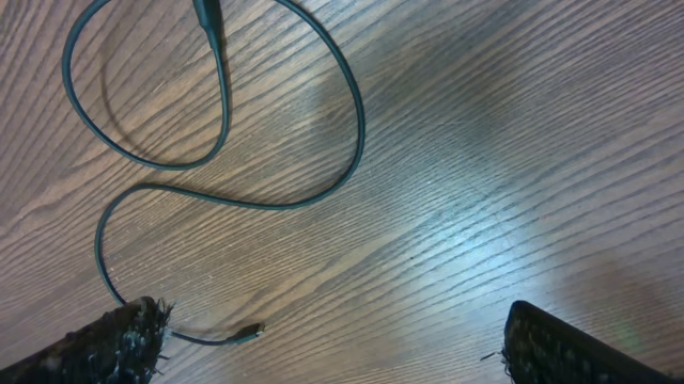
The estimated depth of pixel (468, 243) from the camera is 23 cm.
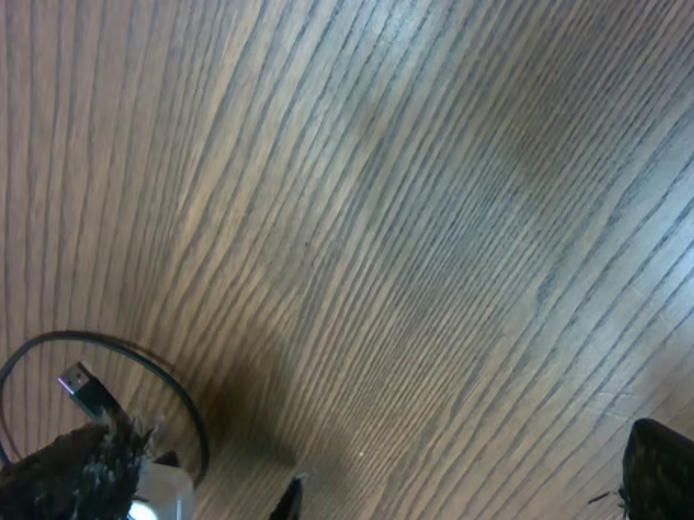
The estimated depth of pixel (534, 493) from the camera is 27 cm.
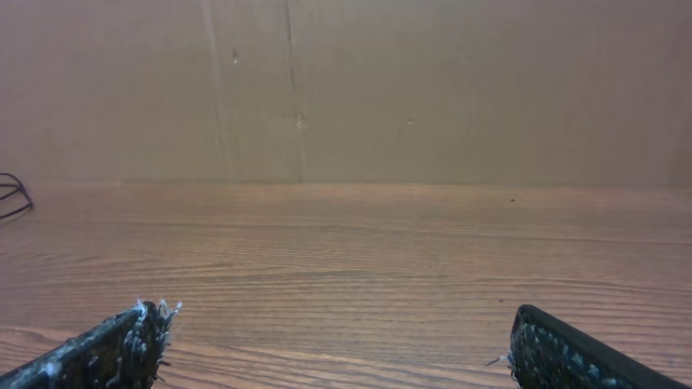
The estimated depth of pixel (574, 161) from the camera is 58 cm.
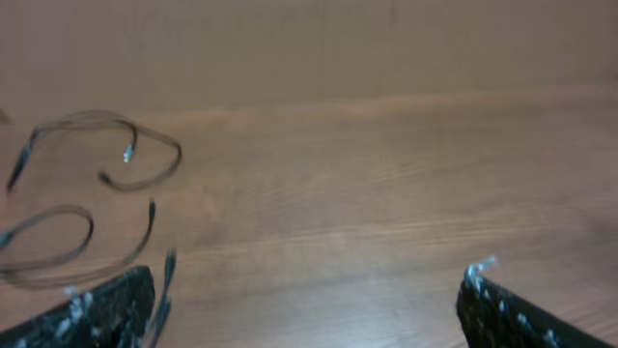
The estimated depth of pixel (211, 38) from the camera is 61 cm.
